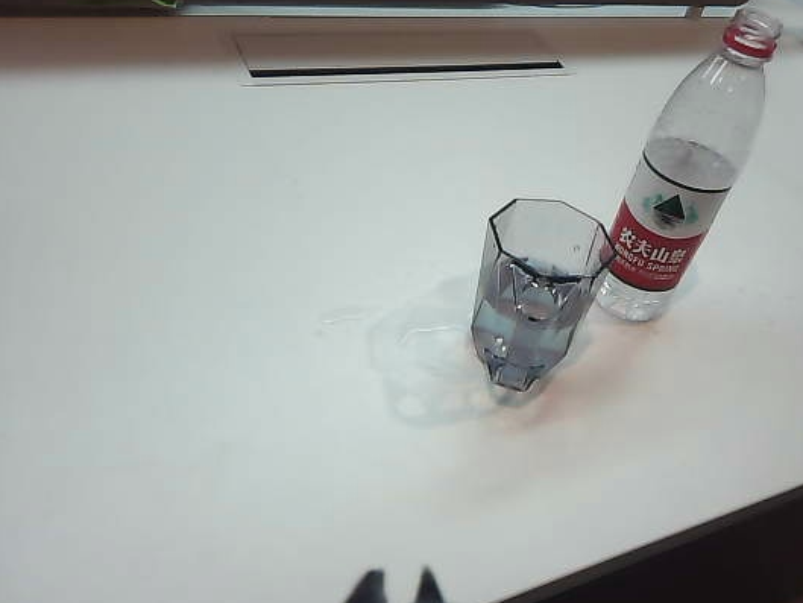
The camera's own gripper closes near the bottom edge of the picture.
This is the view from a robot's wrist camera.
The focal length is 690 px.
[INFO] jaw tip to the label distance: 42.1 cm
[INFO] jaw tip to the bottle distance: 40.6 cm
